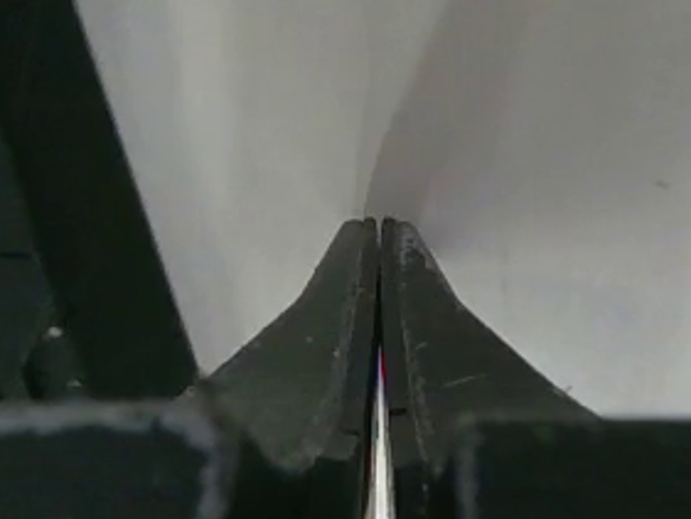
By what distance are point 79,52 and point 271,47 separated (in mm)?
33

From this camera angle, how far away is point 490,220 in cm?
14.6

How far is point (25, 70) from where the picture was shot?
0.471 ft

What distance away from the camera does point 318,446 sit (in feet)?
0.233

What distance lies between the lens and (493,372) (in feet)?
0.294

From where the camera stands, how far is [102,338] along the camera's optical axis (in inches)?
6.14

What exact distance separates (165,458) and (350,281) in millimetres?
82

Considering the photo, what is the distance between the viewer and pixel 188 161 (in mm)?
163

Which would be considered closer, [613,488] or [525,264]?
[613,488]

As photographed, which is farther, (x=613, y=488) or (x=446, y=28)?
(x=446, y=28)

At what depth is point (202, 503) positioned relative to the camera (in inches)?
1.36

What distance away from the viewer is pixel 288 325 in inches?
4.07

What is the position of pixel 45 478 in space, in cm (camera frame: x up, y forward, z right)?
(-0.7, 3.5, -1.0)

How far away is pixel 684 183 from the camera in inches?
5.16

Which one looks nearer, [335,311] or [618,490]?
[618,490]

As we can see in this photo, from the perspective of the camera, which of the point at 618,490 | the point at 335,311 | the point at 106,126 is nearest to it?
the point at 618,490

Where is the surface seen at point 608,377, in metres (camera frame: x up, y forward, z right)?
(-0.018, 0.149, 0.041)

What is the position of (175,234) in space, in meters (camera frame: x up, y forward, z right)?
(0.005, 0.171, -0.030)

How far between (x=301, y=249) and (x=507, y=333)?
0.036m

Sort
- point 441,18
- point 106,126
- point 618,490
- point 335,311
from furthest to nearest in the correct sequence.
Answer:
1. point 106,126
2. point 441,18
3. point 335,311
4. point 618,490

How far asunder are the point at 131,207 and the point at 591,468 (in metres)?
0.141

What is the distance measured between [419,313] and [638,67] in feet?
0.162

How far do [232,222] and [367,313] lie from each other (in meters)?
0.062
